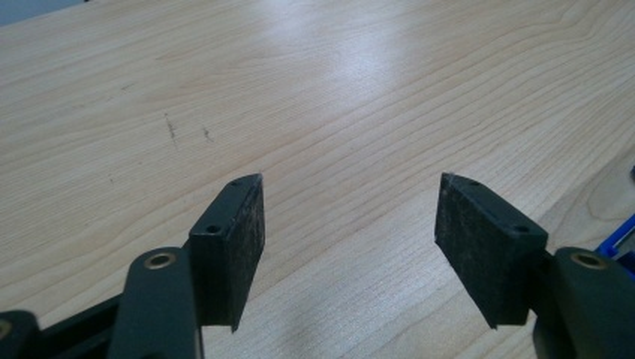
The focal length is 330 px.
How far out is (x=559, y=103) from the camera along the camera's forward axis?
0.671 ft

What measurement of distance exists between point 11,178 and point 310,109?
199mm

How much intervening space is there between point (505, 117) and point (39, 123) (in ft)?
1.070

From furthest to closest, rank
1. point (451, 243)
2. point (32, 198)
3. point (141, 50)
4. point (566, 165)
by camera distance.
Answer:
1. point (141, 50)
2. point (32, 198)
3. point (566, 165)
4. point (451, 243)

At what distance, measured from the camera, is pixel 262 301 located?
0.146 m

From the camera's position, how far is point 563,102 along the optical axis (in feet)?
0.672

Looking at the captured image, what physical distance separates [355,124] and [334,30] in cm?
12.1

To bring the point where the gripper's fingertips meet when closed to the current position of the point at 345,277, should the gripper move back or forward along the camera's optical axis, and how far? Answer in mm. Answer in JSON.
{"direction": "forward", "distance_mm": 36}

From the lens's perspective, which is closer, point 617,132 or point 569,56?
point 617,132

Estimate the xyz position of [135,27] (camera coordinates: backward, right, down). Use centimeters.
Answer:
(-32.0, -18.1, -15.1)

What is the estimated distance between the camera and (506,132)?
0.194m

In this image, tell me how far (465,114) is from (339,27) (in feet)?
0.471

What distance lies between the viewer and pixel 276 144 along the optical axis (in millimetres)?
205

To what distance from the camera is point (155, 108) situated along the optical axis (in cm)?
23.8

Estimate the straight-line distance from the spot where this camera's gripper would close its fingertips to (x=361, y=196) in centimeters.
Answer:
6.4

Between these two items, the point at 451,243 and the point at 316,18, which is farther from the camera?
the point at 316,18

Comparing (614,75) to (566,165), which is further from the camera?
(614,75)

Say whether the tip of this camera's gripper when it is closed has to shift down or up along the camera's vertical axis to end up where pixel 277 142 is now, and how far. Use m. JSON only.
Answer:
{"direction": "up", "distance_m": 0.031}

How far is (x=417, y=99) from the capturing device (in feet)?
0.718

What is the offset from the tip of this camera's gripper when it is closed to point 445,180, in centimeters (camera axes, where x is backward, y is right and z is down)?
(1.6, 2.9, -0.7)

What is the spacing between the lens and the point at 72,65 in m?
0.287

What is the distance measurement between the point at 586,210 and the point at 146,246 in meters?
0.223

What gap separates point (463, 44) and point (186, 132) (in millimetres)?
219

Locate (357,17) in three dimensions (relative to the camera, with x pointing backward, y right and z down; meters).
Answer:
(-0.294, 0.036, -0.148)

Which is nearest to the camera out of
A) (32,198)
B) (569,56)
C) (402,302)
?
(402,302)

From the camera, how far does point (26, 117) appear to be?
246 millimetres

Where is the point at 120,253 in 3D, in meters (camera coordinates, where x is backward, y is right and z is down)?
(-0.167, -0.102, 0.038)
